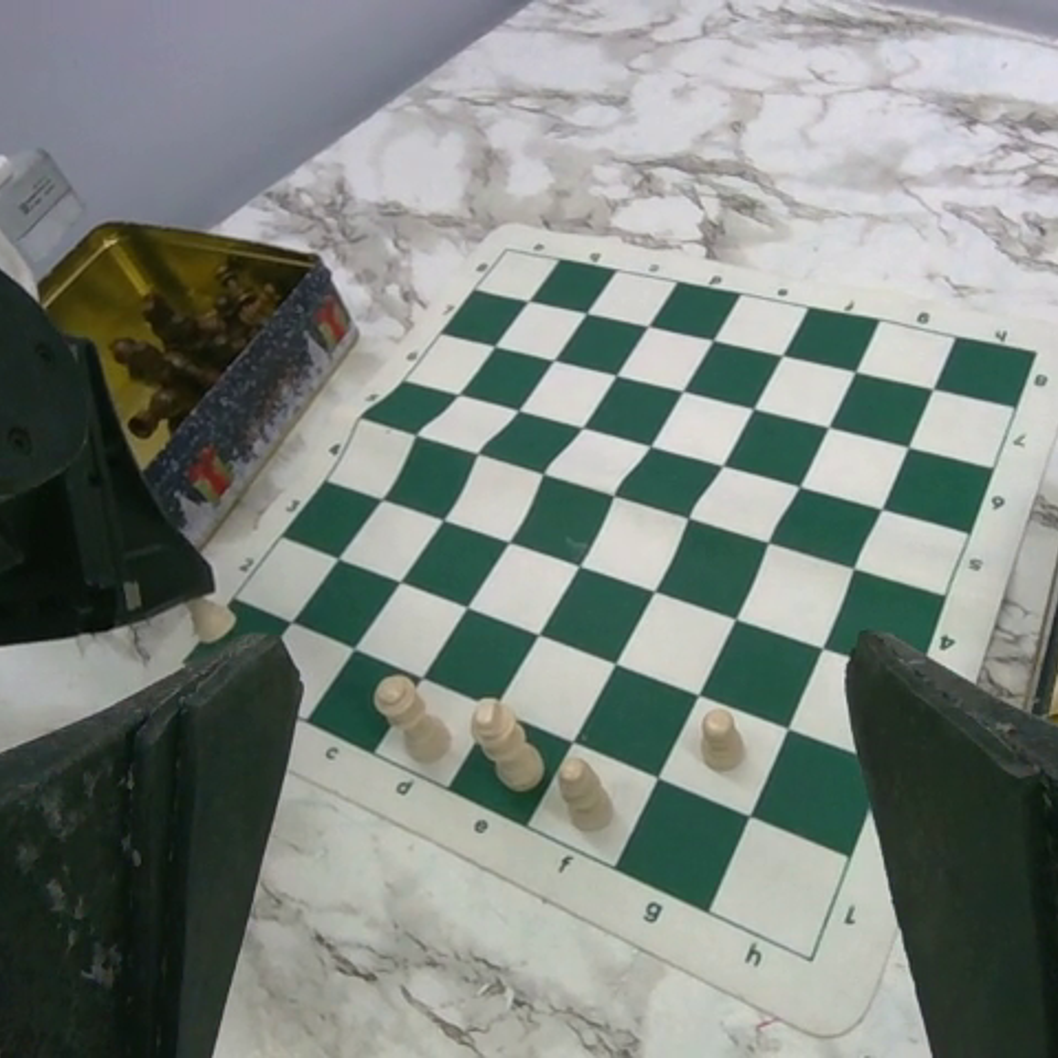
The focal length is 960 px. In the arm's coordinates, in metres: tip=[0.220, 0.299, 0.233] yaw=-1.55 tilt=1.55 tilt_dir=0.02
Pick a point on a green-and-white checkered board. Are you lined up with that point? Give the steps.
Green-and-white checkered board: pixel (682, 468)
Where the gripper would land if it went straight down: (701, 993)
Error right in the image ≈ 0.008 m
Error up in the image ≈ 0.223 m
Image right, in the arm's axes = (cos(yaw), sin(yaw)) = (cos(-1.55), sin(-1.55)) = (0.021, -1.000)
Image up, in the arm's axes = (-sin(yaw), cos(yaw)) = (1.000, 0.021)
Move = error right · image right + error up · image up = 0.008 · (0.021, -1.000) + 0.223 · (1.000, 0.021) = (0.223, -0.003) m
Target = tip + move = (0.220, 0.299) + (0.223, -0.003) = (0.443, 0.296) m
Length of the move = √(0.223² + (-0.003)²) = 0.223 m
Lined up (within 0.02 m)? 0.223 ≥ 0.02, so no
